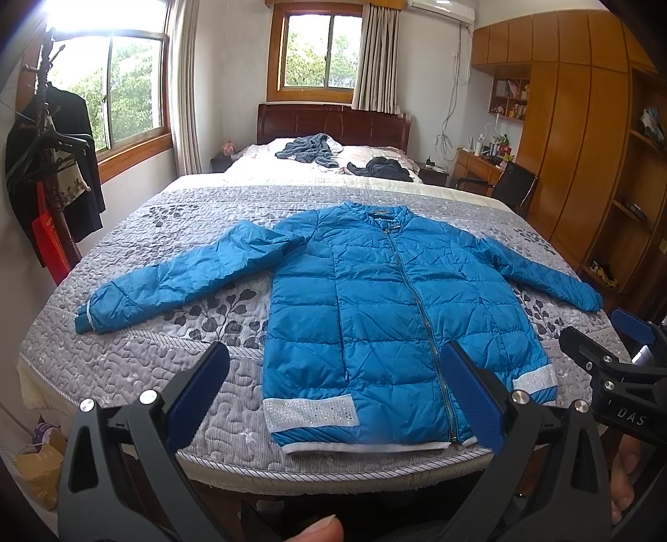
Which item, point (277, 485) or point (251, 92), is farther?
point (251, 92)

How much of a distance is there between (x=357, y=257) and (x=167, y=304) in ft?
1.143

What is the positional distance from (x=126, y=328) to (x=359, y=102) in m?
3.038

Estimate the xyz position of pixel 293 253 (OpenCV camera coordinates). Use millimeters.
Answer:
(-78, -36, 462)

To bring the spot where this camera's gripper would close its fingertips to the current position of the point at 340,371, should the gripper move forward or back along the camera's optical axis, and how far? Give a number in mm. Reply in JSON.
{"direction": "forward", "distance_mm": 156}

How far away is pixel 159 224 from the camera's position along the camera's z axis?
566mm

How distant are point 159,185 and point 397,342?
2.179 metres

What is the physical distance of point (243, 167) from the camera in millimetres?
2006

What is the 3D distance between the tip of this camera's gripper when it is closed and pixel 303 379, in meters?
0.172

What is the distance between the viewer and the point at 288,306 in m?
0.360

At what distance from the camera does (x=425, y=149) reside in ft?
9.453

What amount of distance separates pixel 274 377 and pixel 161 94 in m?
2.506

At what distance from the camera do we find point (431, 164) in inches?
110.79

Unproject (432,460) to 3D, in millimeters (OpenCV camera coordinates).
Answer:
(109, 213, 219)

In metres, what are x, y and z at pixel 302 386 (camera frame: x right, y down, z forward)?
(-0.038, 0.129, 0.270)

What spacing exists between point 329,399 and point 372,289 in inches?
7.60

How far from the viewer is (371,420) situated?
0.234 meters

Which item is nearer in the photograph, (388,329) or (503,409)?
(503,409)

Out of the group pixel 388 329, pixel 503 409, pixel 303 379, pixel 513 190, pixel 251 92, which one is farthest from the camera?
pixel 251 92

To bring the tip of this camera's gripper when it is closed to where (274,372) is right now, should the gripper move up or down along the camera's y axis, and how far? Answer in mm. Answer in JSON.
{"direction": "down", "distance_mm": 79}

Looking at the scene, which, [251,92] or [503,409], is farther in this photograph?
[251,92]

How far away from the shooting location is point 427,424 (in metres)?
0.230

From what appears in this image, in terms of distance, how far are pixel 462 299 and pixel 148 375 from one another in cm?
49.1

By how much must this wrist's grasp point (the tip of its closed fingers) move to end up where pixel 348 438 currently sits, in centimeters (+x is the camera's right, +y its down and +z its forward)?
(1.2, 13.1, 8.7)

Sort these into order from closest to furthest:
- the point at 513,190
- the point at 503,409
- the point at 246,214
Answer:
the point at 503,409, the point at 246,214, the point at 513,190

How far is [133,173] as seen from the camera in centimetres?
129.7

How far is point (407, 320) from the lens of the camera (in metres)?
0.350
